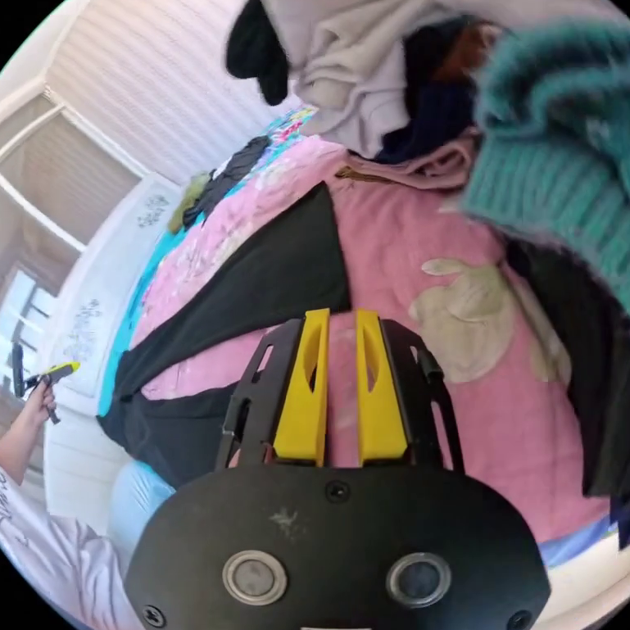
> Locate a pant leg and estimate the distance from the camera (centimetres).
(273, 270), 30.9 centimetres
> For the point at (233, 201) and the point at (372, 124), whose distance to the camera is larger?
the point at (233, 201)
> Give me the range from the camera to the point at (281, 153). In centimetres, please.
64.3 centimetres
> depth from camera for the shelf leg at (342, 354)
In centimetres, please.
I don't see any shelf leg in this image.
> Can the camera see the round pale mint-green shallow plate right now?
no
